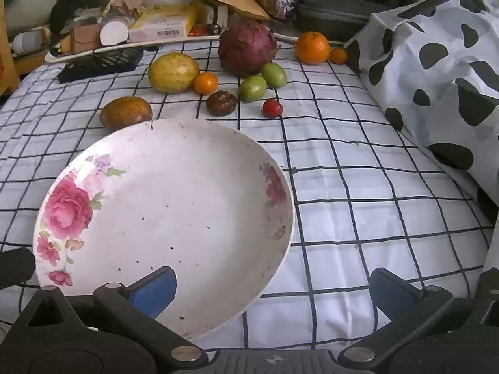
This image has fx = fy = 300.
### Would a 6 centimetres slot accommodate the dark plum widthwise? Return a boolean.
True

### Would you say the dark plum or the brown mango at (126, 113) is farther from the camera?
dark plum

### What's the camera's distance to the cow-print blanket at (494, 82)? [centimetres] A rough figure will do. Leave out the unit.
30

### The small red fruit at (272, 107) — depth? [centimetres] A rough figure will do. Leave out the unit.
31

### Could you tell me how far apart the brown mango at (126, 113) and the purple dragon fruit at (247, 48) really are? [centimetres] A rough figure will do. Leave out the unit.
17

